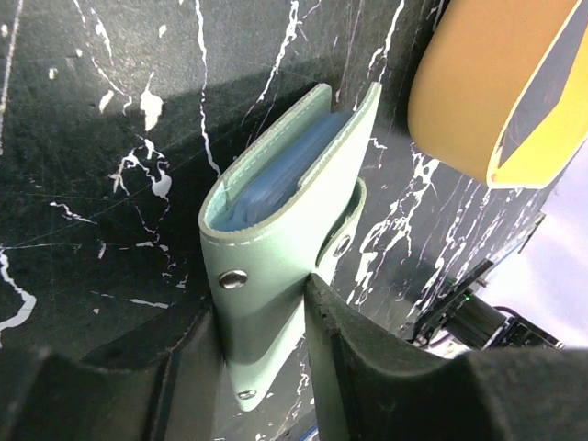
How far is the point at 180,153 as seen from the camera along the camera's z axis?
0.105 meters

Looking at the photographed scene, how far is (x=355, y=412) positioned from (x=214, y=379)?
6.1 cm

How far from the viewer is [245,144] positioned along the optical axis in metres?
0.120

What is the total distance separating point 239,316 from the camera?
0.111 meters

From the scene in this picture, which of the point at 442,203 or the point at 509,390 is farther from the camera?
the point at 442,203

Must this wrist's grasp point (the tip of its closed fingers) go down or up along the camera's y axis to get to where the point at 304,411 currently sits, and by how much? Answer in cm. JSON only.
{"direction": "down", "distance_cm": 14.7}

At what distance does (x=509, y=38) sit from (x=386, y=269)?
0.577ft

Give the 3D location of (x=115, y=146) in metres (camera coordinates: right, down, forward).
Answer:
(-0.042, -0.017, 0.091)

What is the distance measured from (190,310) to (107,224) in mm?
32

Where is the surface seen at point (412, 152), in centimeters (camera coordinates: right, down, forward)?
(6.0, -3.5, 20.7)

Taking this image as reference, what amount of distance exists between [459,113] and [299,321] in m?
0.095

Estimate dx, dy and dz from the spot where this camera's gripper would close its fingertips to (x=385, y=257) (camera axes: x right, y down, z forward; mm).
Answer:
(72, 6, 119)

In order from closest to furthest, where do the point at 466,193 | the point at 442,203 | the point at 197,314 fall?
the point at 197,314, the point at 442,203, the point at 466,193

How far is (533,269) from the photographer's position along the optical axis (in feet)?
2.489

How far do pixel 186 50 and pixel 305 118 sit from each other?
0.145 feet

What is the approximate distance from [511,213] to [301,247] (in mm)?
478

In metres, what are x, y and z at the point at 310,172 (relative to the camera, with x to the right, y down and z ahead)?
(0.004, -0.012, 0.102)

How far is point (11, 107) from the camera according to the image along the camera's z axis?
0.235ft

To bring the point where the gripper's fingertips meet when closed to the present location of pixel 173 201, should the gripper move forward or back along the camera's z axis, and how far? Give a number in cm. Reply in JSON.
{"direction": "back", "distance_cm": 3.6}

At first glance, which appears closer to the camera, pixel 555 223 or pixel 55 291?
pixel 55 291

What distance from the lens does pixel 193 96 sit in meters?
0.098

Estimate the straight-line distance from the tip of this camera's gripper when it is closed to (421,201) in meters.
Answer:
0.144

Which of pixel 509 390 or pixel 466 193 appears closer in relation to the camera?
pixel 509 390

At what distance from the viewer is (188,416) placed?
7.5 cm

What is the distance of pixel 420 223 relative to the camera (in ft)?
0.911

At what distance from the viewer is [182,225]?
0.120 m

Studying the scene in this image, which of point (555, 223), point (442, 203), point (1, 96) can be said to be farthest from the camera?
point (555, 223)
